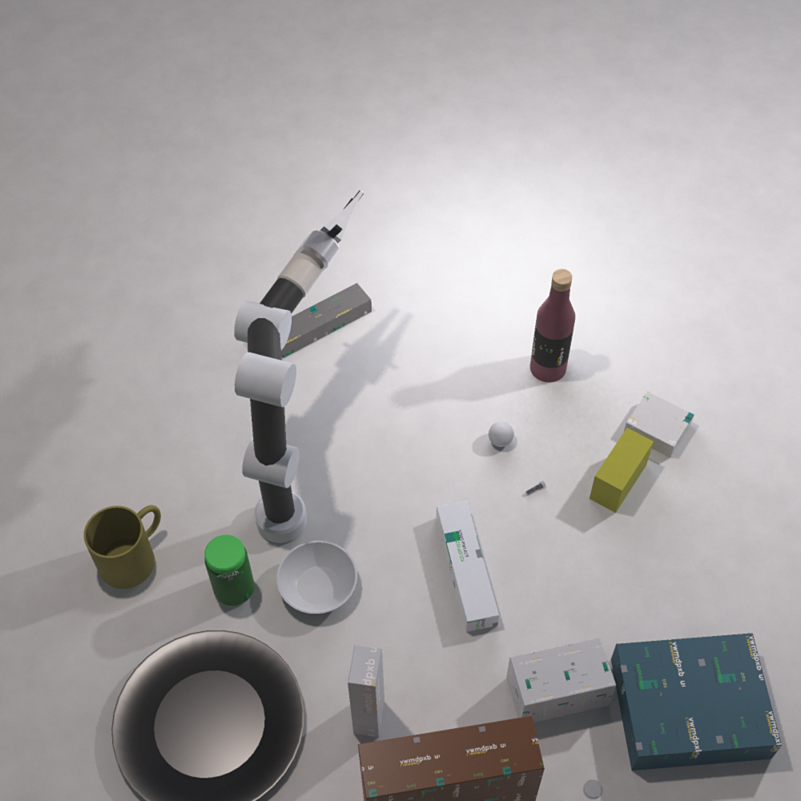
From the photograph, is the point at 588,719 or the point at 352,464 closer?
the point at 588,719

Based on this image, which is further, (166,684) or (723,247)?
(723,247)

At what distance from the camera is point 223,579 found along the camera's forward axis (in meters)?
1.71

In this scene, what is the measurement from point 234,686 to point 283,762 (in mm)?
133

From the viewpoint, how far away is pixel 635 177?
226.1 cm

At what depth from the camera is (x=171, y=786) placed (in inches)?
64.03

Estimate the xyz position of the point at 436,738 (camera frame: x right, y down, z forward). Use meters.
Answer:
(0.040, 0.377, 1.375)

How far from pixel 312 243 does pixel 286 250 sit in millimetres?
439

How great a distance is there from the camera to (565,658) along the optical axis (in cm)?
165.5

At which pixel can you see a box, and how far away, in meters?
[327, 317], 2.039 meters

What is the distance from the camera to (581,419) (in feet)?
6.44

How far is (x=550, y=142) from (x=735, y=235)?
0.39 metres

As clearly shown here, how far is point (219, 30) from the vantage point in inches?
98.47

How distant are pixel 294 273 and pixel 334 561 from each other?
1.399 feet

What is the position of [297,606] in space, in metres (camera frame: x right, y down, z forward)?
(-0.147, 0.294, 1.757)

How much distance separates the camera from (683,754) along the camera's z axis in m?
1.61

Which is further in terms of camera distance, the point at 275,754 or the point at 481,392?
the point at 481,392

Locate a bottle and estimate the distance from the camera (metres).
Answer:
(553, 331), 1.891 metres

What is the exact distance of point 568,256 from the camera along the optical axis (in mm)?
2154
